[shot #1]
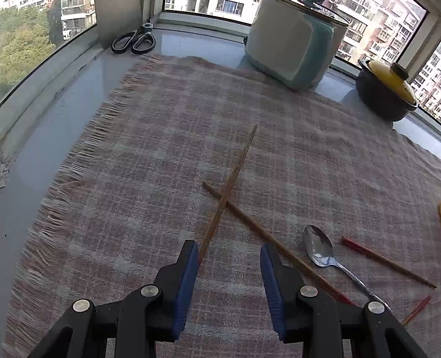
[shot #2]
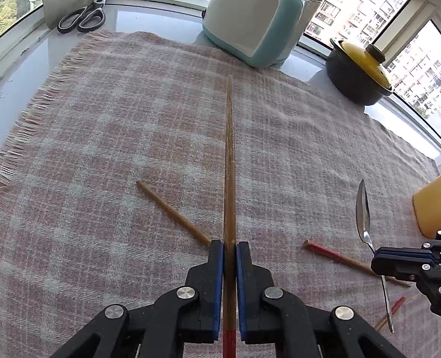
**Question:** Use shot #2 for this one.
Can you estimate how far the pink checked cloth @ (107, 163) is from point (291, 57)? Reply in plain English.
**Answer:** A straight line from point (291, 57) to the pink checked cloth @ (107, 163) would be 0.407 m long.

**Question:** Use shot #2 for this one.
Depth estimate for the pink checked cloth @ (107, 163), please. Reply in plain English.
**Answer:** The z-distance from the camera to the pink checked cloth @ (107, 163) is 0.182 m.

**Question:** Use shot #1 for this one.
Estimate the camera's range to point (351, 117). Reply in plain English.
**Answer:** The scene depth at point (351, 117) is 0.372 m.

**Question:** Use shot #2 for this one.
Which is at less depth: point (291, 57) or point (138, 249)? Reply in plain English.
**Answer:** Between point (291, 57) and point (138, 249), the one closer to the camera is point (138, 249).

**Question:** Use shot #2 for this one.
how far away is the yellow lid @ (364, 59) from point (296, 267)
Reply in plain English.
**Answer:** The vector from point (296, 267) to the yellow lid @ (364, 59) has a length of 0.423 m.

